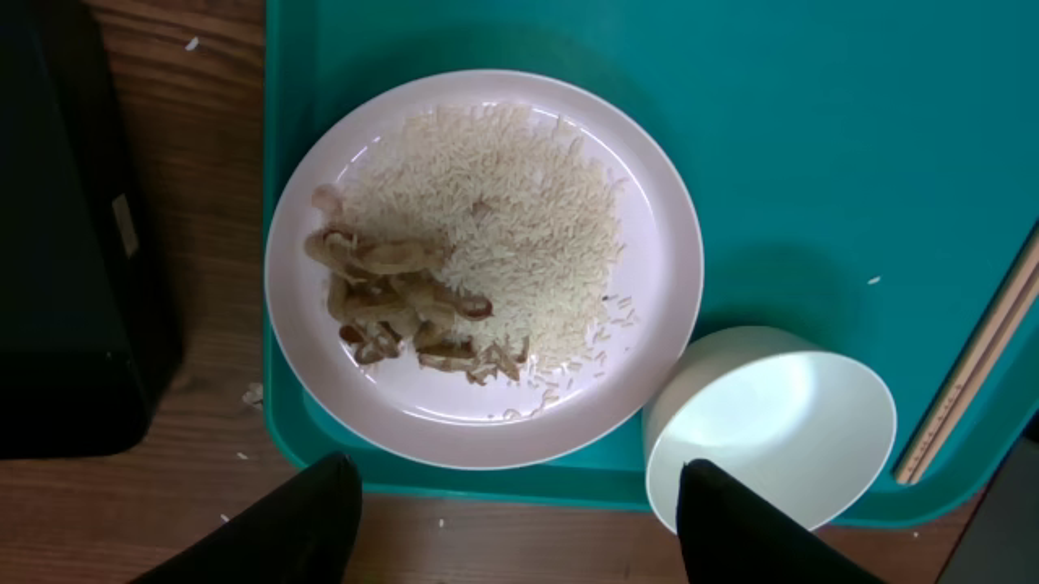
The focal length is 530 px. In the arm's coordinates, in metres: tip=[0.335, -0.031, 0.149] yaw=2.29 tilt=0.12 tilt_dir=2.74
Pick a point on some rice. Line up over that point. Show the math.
Rice: pixel (478, 180)
Spot straight below the gripper: (485, 247)
Offset right in the picture ≈ -0.002 m
Offset up in the picture ≈ 0.027 m
Picture right, in the arm's axes = (cos(yaw), sin(yaw)) = (cos(2.29), sin(2.29)) = (-0.659, 0.752)
Picture up, in the arm's axes = (-sin(yaw), cos(yaw)) = (-0.752, -0.659)
Move = offset right × picture right + offset up × picture up = -0.002 × (-0.659, 0.752) + 0.027 × (-0.752, -0.659) = (-0.019, -0.019) m
Target = tip + move = (0.335, -0.031) + (-0.019, -0.019) = (0.316, -0.050) m
Distance to move = √((-0.019)² + (-0.019)²) = 0.027 m
Lined up before moving (within 0.02 m)? 0.027 ≥ 0.02, so no
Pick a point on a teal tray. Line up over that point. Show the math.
Teal tray: pixel (838, 114)
Spot straight below the gripper: (485, 247)
Offset right in the picture ≈ 0.155 m
Offset up in the picture ≈ 0.053 m
Picture right, in the arm's axes = (cos(yaw), sin(yaw)) = (cos(2.29), sin(2.29)) = (-0.659, 0.752)
Picture up, in the arm's axes = (-sin(yaw), cos(yaw)) = (-0.752, -0.659)
Move = offset right × picture right + offset up × picture up = 0.155 × (-0.659, 0.752) + 0.053 × (-0.752, -0.659) = (-0.142, 0.082) m
Target = tip + move = (0.335, -0.031) + (-0.142, 0.082) = (0.193, 0.051) m
Distance to move = √((-0.142)² + 0.082²) = 0.164 m
Lined up before moving (within 0.02 m)? 0.164 ≥ 0.02, so no
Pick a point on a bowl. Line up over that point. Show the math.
Bowl: pixel (773, 407)
Spot straight below the gripper: (485, 247)
Offset right in the picture ≈ 0.157 m
Offset up in the picture ≈ -0.100 m
Picture right, in the arm's axes = (cos(yaw), sin(yaw)) = (cos(2.29), sin(2.29)) = (-0.659, 0.752)
Picture up, in the arm's axes = (-sin(yaw), cos(yaw)) = (-0.752, -0.659)
Move = offset right × picture right + offset up × picture up = 0.157 × (-0.659, 0.752) + (-0.100) × (-0.752, -0.659) = (-0.028, 0.184) m
Target = tip + move = (0.335, -0.031) + (-0.028, 0.184) = (0.307, 0.153) m
Distance to move = √((-0.028)² + 0.184²) = 0.186 m
Lined up before moving (within 0.02 m)? 0.186 ≥ 0.02, so no
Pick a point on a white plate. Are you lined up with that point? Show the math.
White plate: pixel (456, 424)
Spot straight below the gripper: (485, 247)
Offset right in the picture ≈ -0.016 m
Offset up in the picture ≈ -0.097 m
Picture right, in the arm's axes = (cos(yaw), sin(yaw)) = (cos(2.29), sin(2.29)) = (-0.659, 0.752)
Picture up, in the arm's axes = (-sin(yaw), cos(yaw)) = (-0.752, -0.659)
Move = offset right × picture right + offset up × picture up = -0.016 × (-0.659, 0.752) + (-0.097) × (-0.752, -0.659) = (0.083, 0.052) m
Target = tip + move = (0.335, -0.031) + (0.083, 0.052) = (0.418, 0.021) m
Distance to move = √(0.083² + 0.052²) = 0.098 m
Lined up (within 0.02 m)? 0.098 ≥ 0.02, so no
